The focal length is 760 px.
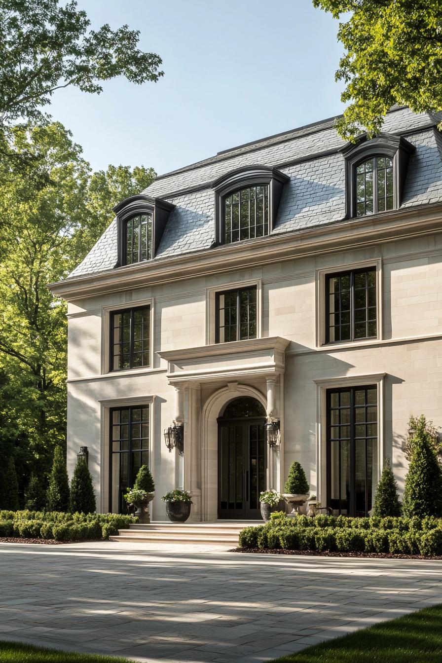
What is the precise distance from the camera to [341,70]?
615 inches

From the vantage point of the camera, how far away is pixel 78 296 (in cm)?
2709

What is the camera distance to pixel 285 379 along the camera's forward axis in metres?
21.9

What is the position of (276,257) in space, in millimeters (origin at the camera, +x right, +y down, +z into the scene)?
(1629, -2165, 22438)

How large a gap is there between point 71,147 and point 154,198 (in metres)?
12.8

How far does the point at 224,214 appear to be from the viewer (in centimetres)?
2419

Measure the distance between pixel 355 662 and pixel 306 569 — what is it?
7160 mm

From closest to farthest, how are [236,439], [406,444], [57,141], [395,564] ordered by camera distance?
[395,564], [406,444], [236,439], [57,141]

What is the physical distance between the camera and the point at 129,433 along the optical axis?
25312 mm

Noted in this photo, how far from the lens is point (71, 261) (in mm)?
36750

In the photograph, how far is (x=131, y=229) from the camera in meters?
26.7

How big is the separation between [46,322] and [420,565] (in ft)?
84.1

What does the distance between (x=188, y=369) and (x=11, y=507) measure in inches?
404

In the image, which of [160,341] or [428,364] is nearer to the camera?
[428,364]

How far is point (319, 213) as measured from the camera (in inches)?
866

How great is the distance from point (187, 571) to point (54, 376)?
2381 cm

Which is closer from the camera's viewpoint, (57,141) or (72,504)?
(72,504)

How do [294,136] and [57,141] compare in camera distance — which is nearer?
[294,136]

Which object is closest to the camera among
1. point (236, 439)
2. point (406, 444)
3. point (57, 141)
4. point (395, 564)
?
point (395, 564)

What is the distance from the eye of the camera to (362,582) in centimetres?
1102

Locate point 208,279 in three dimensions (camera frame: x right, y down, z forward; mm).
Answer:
(-395, -1617, 23984)

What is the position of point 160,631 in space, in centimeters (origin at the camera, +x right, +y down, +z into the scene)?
(-58, 288, 734)

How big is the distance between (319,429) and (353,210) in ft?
20.0
